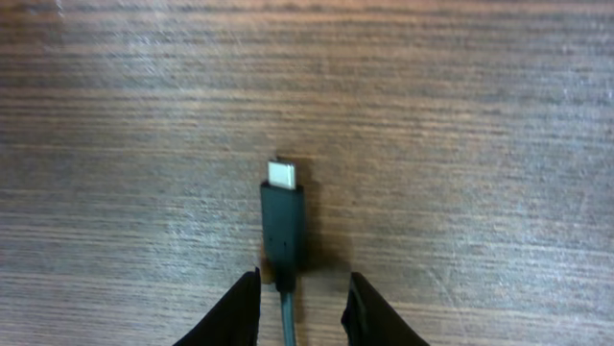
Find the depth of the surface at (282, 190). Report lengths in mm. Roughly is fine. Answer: approx. 84 mm
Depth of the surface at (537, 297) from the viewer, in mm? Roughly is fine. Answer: approx. 95 mm
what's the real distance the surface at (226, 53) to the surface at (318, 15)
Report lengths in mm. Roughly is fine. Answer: approx. 24 mm
